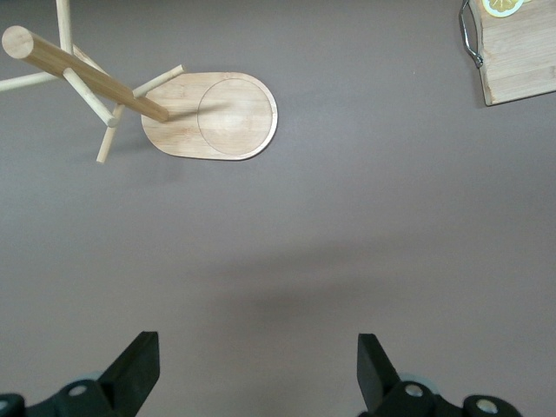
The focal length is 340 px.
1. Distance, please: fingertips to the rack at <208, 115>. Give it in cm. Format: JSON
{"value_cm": 43.7}
